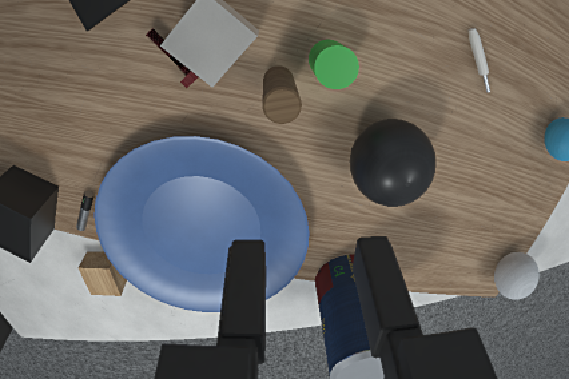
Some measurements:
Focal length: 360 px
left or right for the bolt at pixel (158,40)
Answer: left
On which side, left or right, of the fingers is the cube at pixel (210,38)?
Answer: left
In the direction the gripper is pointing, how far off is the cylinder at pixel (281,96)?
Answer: 11.3 centimeters
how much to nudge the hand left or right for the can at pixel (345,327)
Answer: 4.3 centimeters right
